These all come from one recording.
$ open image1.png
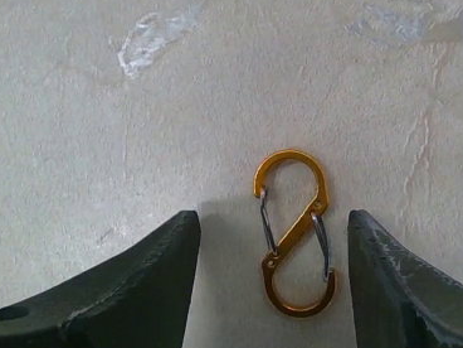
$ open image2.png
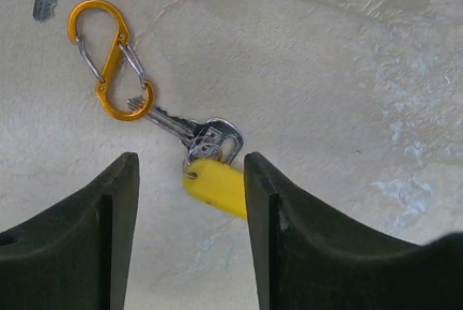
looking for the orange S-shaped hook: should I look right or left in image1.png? right
